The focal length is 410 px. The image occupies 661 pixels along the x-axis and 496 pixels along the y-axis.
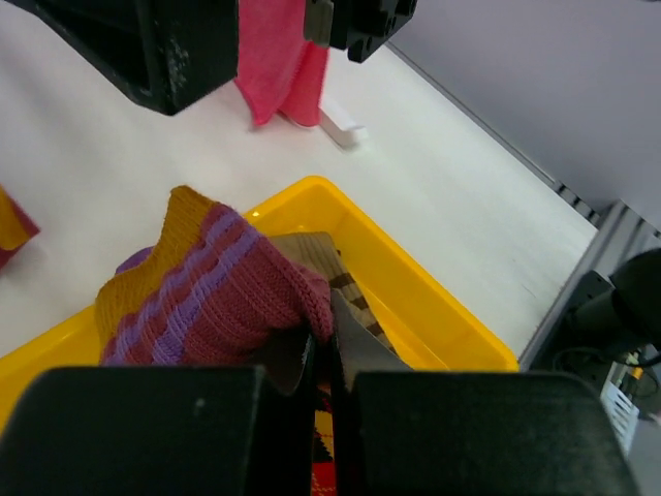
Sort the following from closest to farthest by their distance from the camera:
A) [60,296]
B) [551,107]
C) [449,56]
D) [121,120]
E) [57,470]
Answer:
[57,470]
[60,296]
[121,120]
[551,107]
[449,56]

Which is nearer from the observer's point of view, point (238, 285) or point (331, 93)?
point (238, 285)

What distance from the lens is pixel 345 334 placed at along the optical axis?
0.100 metres

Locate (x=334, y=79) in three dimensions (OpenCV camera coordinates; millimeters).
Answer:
(4, -242, 572)

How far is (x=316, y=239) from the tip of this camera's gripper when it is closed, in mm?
212

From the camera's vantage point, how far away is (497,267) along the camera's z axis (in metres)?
0.473

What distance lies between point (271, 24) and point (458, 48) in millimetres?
393

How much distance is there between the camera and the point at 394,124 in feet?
1.838

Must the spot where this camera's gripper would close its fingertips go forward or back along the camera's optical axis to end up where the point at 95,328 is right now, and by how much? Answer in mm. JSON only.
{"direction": "forward", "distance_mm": 100}

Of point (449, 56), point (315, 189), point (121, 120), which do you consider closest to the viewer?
point (315, 189)

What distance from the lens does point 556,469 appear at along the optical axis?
29 mm

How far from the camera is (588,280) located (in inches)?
19.57

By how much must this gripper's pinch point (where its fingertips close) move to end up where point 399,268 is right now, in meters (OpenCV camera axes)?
(0.063, -0.003, 0.207)

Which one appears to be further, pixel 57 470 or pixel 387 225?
pixel 387 225

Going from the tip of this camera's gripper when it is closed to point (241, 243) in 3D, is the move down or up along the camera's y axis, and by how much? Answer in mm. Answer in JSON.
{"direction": "up", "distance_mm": 20}

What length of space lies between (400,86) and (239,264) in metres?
0.581

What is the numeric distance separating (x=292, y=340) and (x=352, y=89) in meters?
0.539

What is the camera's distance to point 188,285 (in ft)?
0.402

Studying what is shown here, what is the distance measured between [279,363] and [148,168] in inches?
14.29

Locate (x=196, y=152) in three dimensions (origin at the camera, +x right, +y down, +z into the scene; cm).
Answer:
(-14.0, -10.1, 41.9)

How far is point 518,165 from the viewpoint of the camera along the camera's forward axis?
0.609 metres

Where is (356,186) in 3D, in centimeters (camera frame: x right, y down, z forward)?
(2.9, -7.4, 47.0)

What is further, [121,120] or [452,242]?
[452,242]

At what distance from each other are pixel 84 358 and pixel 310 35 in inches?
10.38

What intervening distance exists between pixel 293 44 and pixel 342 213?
193 mm

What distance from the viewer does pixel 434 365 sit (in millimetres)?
370

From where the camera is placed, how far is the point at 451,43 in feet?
2.300
